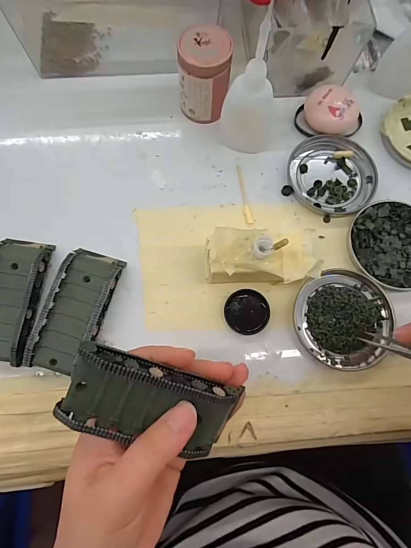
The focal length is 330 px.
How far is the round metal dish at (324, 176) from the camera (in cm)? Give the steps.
Edges: (283, 187), (377, 186)
Actual span ≈ 8.6 cm
Span in pixels = √((377 − 283)² + (187 − 186)²) = 94 px
Distance = focal length × actual span / span in pixels = 330 × 8.6 / 94 = 30.2 cm
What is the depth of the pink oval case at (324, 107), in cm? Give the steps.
Edges: (295, 116), (362, 116)
Actual span ≈ 6.2 cm
Span in pixels = 362 − 295 = 67 px
Distance = focal length × actual span / span in pixels = 330 × 6.2 / 67 = 30.5 cm
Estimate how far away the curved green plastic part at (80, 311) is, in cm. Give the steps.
Edges: (96, 253), (49, 370)
Actual span ≈ 9.8 cm
Span in pixels = √((96 − 49)² + (370 − 253)²) = 126 px
Distance = focal length × actual span / span in pixels = 330 × 9.8 / 126 = 25.7 cm
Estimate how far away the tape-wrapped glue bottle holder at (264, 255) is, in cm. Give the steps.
Edges: (206, 260), (322, 261)
Actual span ≈ 9.2 cm
Span in pixels = √((322 − 206)² + (261 − 260)²) = 116 px
Distance = focal length × actual span / span in pixels = 330 × 9.2 / 116 = 26.2 cm
